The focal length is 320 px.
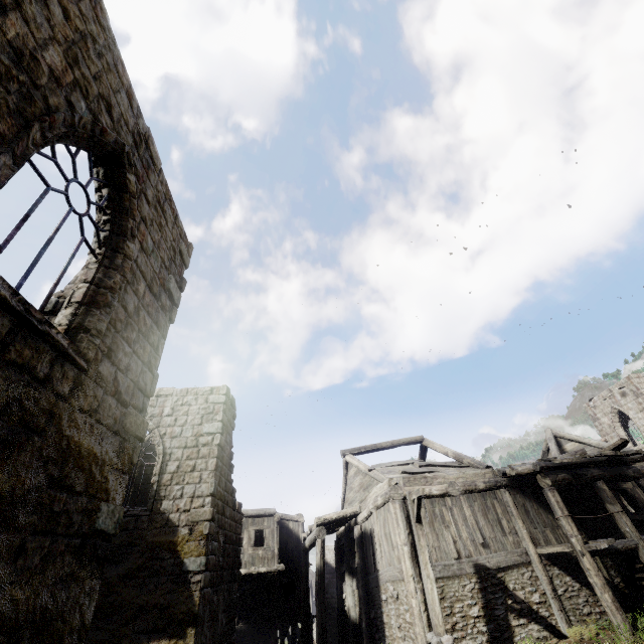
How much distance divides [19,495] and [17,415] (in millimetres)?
760

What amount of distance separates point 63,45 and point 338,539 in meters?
22.6

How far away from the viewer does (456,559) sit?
37.6ft

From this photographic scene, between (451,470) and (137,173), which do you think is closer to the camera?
(137,173)

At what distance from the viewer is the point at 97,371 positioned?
4258 millimetres

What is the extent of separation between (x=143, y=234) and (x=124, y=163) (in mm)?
1131

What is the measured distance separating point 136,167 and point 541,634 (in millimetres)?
17163

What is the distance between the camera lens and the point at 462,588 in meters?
10.9

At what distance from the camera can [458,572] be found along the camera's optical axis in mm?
11188

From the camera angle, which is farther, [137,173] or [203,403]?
[203,403]

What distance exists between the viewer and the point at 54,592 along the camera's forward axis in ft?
11.3

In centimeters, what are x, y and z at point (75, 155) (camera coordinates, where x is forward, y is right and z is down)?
(424, -324, -219)

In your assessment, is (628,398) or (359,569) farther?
(628,398)

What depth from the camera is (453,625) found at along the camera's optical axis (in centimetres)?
1021

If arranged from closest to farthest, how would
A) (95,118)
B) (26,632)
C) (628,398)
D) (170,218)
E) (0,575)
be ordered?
(0,575) → (26,632) → (95,118) → (170,218) → (628,398)

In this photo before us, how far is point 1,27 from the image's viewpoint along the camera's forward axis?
298cm

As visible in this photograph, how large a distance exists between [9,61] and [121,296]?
2771 mm

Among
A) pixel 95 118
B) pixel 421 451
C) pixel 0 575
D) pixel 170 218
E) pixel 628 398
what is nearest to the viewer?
pixel 0 575

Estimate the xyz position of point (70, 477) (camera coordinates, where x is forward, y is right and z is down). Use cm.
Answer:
(373, -291, 180)

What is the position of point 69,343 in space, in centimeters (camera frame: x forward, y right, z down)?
(374, -293, 25)

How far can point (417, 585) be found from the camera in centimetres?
1051

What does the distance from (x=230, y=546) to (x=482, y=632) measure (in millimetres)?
9347

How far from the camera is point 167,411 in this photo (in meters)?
12.8
